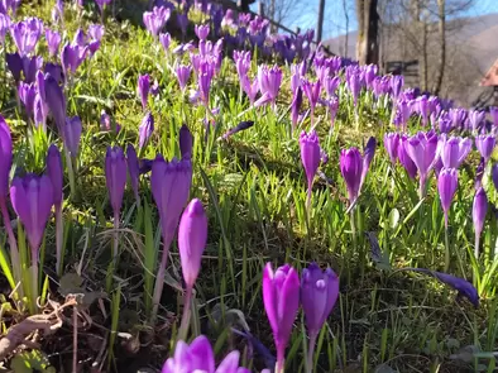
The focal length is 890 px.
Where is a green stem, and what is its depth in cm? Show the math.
Position in the image: (159, 285)
Opposite edges: (152, 325), (166, 247)
Size in pixels = √((166 − 152)² + (325 − 247)²) = 79 px
Real size ≈ 4.1 cm
Depth = focal length × real size ÷ size in pixels = 890 × 4.1 ÷ 79 = 46.2 cm
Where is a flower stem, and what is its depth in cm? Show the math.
Position in the image: (12, 245)
Opposite edges: (3, 201), (22, 296)
Size in pixels = √((22 − 3)² + (296 − 201)²) = 97 px
Real size ≈ 4.7 cm
Depth = focal length × real size ÷ size in pixels = 890 × 4.7 ÷ 97 = 43.1 cm
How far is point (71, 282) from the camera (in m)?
0.459
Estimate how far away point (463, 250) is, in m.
0.604
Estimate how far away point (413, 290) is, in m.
0.571
